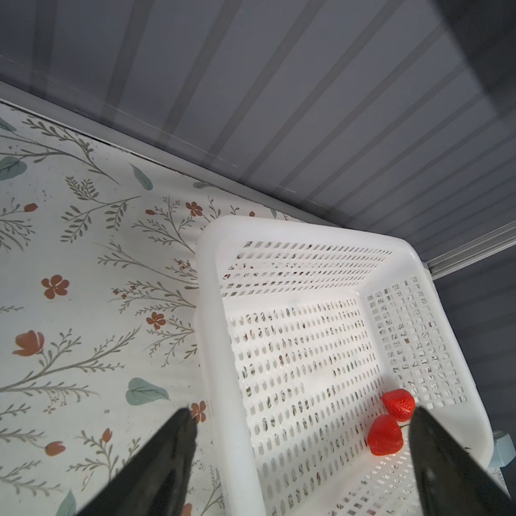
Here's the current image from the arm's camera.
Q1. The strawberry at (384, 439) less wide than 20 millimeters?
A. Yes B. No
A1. B

